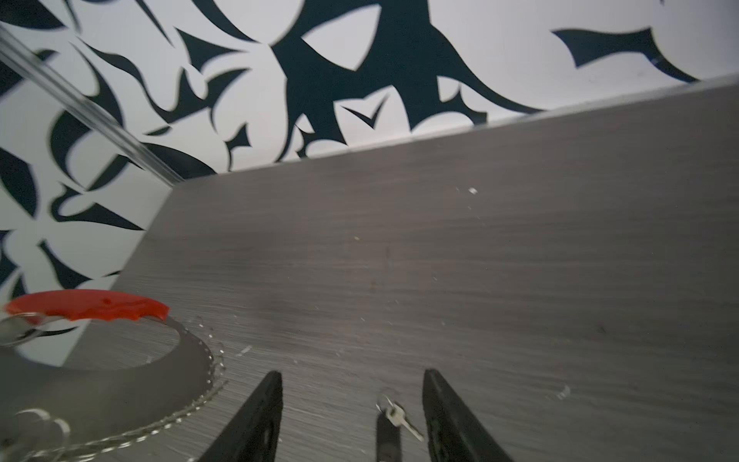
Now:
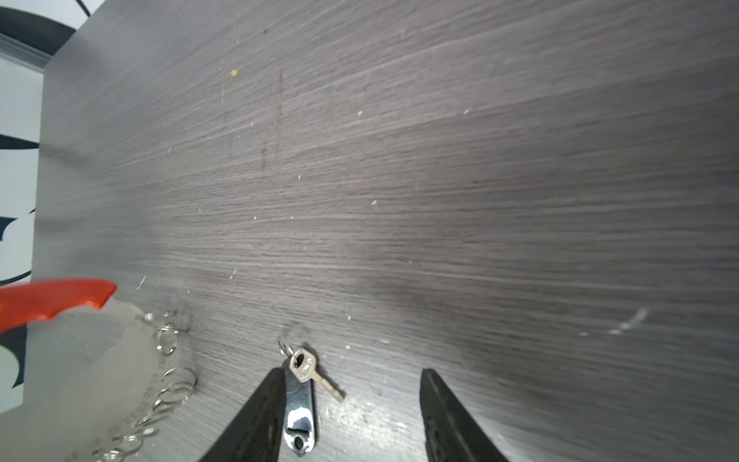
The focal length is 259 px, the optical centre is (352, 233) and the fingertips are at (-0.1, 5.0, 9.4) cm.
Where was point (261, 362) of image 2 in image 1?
[357, 416]
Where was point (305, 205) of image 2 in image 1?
[400, 318]
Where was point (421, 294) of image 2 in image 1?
[470, 374]
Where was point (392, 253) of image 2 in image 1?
[453, 351]
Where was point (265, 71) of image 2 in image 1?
[378, 243]
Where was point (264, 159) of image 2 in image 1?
[373, 287]
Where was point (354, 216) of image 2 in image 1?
[431, 329]
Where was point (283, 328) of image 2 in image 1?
[378, 392]
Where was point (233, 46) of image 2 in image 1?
[357, 225]
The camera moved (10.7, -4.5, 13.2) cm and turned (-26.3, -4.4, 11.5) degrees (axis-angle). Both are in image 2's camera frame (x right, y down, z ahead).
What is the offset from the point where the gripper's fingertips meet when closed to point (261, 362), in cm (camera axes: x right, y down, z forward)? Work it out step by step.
Same point in image 1: (357, 416)
Lens distortion: small
Without the rotation = (357, 416) rotated by (26.3, 4.4, -11.5) degrees = (394, 270)
Parallax in x = 394 - 261 = 133 px
Pixels from centre = 394 - 352 = 42 px
Depth = (focal length × move right - pixels from centre × move ahead) / parallax = (259 × 10.7 - 42 × 13.2) / 133 = (2771.3 - 554.4) / 133 = 2216.9 / 133 = 16.7 cm
Right of the camera ≈ -5.9 cm
Down from the camera ≈ 7.8 cm
From the fingertips = (right, down, depth) - fingertips = (-5.9, 7.8, 16.7) - (-0.1, 5.0, 9.4) = (-5.8, 2.8, 7.3) cm
Would closing now pinch that exact spot? no
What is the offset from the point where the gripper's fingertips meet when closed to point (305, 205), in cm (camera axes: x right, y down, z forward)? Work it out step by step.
Same point in image 1: (400, 318)
Lens distortion: small
Without the rotation = (400, 318) rotated by (26.3, 4.4, -11.5) degrees = (423, 184)
Parallax in x = 423 - 305 = 118 px
Pixels from centre = 423 - 352 = 71 px
Depth = (focal length × move right - pixels from centre × move ahead) / parallax = (259 × 10.7 - 71 × 13.2) / 118 = (2771.3 - 937.2) / 118 = 1834.1 / 118 = 15.5 cm
Right of the camera = (x - centre x) × depth / focal length = (305 - 352) × 15.5 / 259 = -2.8 cm
Down from the camera = (y - centre y) × depth / focal length = (205 - 233) × 15.5 / 259 = -1.7 cm
From the fingertips = (right, down, depth) - fingertips = (-2.8, -1.7, 15.5) - (-0.1, 5.0, 9.4) = (-2.7, -6.7, 6.1) cm
Would closing now pinch that exact spot? no
